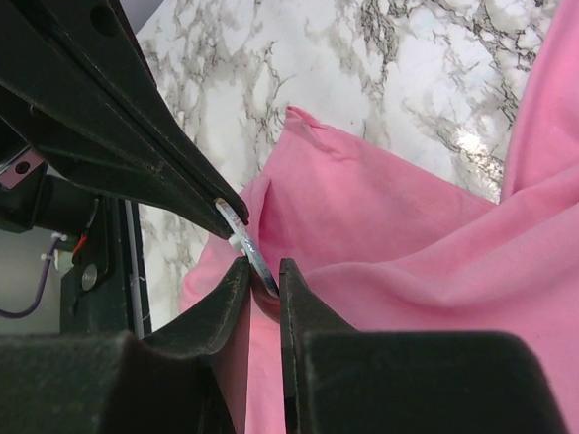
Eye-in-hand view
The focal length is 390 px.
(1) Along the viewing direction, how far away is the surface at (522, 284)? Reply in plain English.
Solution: The depth of the surface at (522, 284) is 18.9 centimeters.
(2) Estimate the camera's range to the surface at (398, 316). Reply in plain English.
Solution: Seen from the camera, the surface at (398, 316) lies at a depth of 22.7 centimeters.
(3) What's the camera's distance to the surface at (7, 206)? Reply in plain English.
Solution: The estimated depth of the surface at (7, 206) from the camera is 37.1 centimeters.
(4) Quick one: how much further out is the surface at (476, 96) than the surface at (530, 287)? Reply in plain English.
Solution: Relative to the surface at (530, 287), the surface at (476, 96) is further back by 4.4 centimeters.
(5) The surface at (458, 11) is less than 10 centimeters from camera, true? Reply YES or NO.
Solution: NO
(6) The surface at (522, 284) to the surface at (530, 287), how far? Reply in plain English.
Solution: In the real scene, the surface at (522, 284) and the surface at (530, 287) are separated by 0.3 centimeters, point to point.
